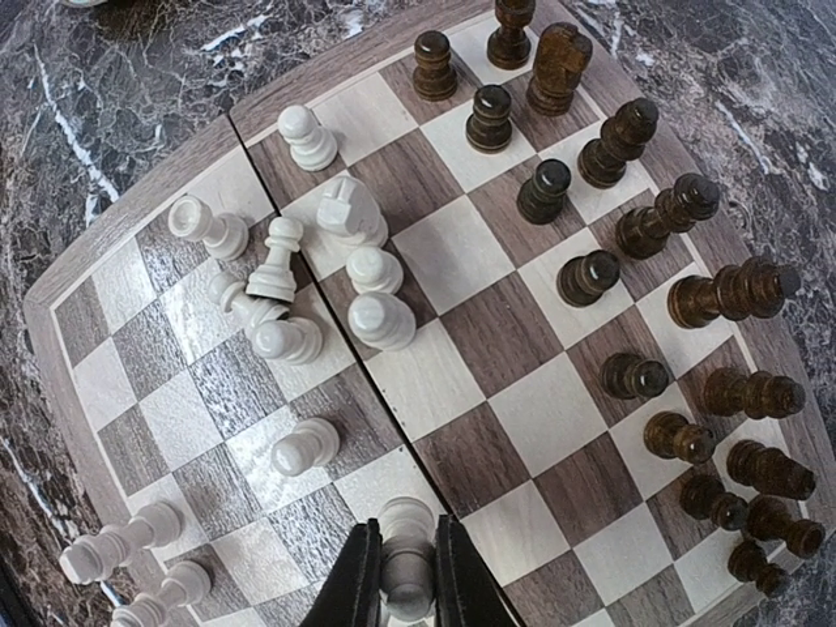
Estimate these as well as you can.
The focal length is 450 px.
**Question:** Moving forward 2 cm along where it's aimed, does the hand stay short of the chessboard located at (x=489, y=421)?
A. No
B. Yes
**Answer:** B

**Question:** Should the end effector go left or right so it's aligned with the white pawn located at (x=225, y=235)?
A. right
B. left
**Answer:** B

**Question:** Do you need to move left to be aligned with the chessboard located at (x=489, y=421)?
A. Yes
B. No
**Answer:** B

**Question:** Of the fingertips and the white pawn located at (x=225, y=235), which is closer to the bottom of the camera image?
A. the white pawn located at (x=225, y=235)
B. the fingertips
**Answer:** B

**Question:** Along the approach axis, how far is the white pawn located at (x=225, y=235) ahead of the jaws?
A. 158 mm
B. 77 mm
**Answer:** B

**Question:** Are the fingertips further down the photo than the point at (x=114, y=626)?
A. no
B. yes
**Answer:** A

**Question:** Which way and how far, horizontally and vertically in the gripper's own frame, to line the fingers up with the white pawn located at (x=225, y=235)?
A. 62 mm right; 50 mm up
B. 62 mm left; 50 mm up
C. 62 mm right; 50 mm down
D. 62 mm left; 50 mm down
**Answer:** B

